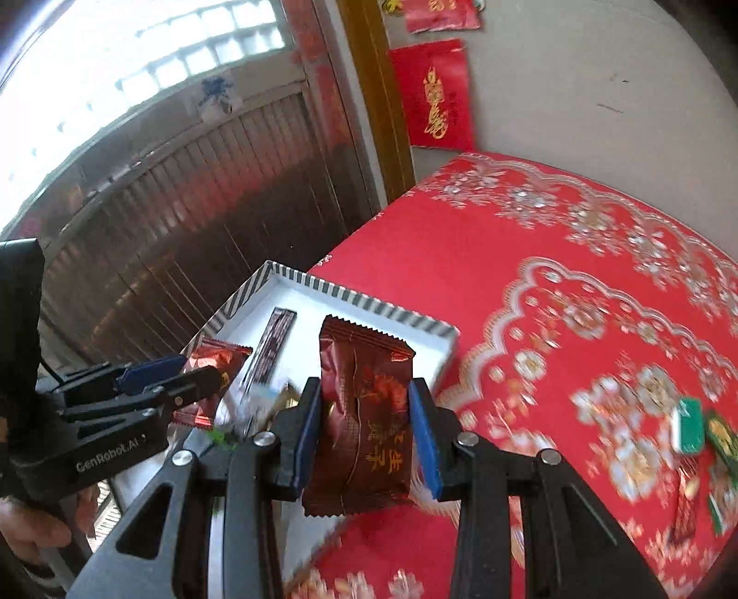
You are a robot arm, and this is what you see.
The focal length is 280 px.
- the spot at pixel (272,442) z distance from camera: 7.5 cm.
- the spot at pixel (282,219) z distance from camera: 52.1 cm.
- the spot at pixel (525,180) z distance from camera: 39.2 cm.
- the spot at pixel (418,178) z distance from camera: 67.9 cm.
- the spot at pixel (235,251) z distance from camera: 47.5 cm.
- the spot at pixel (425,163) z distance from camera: 63.1 cm.
